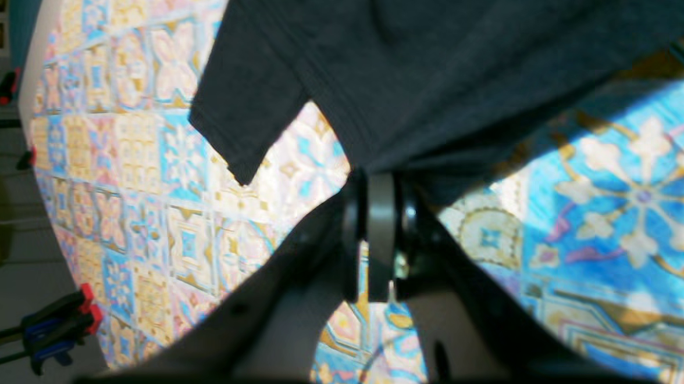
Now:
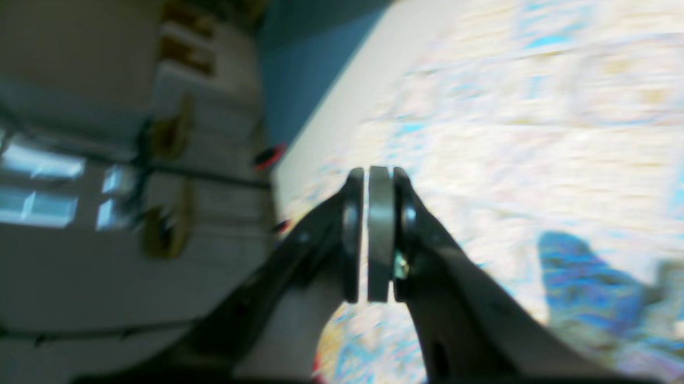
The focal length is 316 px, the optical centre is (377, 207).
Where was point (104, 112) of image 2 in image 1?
out of view
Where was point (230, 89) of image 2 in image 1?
out of view
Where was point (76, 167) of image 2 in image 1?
out of view
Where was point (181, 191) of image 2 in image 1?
out of view
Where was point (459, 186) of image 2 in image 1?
[135, 24]
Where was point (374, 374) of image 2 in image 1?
[131, 281]
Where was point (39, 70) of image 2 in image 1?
out of view
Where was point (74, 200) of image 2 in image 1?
out of view
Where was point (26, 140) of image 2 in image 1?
out of view
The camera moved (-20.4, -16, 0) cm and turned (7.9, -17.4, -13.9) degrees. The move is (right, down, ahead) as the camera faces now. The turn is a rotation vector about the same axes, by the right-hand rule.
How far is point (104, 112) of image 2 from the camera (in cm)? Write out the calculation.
Same point in image 1: out of view, so can't triangulate
Depth ≈ 234.7 cm
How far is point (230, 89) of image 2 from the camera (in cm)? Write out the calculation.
Same point in image 1: out of view, so can't triangulate
Depth ≈ 282.3 cm
